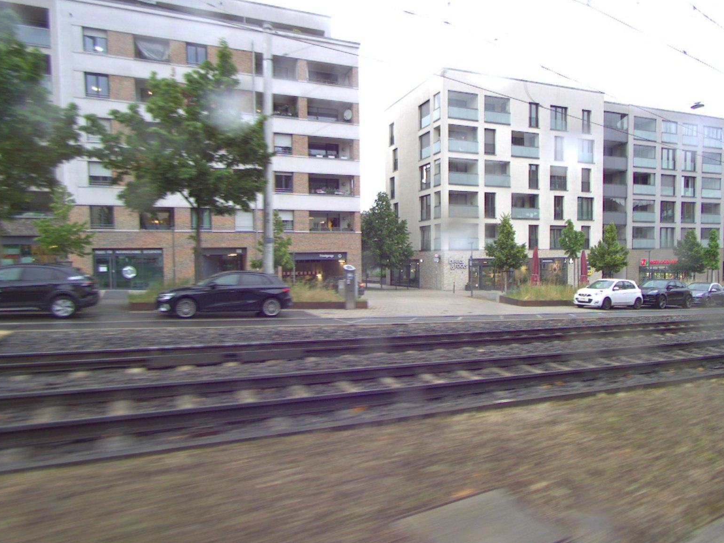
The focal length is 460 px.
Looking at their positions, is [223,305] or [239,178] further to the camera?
[239,178]

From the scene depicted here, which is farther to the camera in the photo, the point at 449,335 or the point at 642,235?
the point at 642,235

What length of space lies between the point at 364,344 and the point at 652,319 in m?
11.1

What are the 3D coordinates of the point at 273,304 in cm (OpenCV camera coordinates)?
(-293, 107, 1546)

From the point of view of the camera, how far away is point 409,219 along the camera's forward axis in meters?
47.8

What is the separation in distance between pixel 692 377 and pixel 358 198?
34.4 m

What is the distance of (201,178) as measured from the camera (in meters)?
15.7

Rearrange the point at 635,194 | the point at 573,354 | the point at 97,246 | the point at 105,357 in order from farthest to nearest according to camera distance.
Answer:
the point at 635,194 > the point at 97,246 > the point at 573,354 > the point at 105,357

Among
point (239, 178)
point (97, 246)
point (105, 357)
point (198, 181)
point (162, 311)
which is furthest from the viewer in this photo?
point (97, 246)

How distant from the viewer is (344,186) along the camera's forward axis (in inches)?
1601

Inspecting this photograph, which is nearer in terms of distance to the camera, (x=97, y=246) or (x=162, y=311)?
(x=162, y=311)

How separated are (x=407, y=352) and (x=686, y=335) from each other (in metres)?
8.14

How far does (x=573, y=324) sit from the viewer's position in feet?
43.7

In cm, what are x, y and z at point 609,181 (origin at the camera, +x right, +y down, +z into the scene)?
(2791, -975, 5193)

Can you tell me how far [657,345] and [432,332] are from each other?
4924mm

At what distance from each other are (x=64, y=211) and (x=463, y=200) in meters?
32.8

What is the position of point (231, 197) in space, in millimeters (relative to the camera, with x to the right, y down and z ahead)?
(-4807, -2624, 17183)

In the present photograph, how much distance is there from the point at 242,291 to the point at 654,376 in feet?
38.5

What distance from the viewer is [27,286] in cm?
1291

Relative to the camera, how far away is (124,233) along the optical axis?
32.8m

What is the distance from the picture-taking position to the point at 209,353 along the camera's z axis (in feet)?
22.9

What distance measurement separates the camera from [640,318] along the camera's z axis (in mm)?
16307

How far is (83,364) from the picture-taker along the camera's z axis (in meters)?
6.36
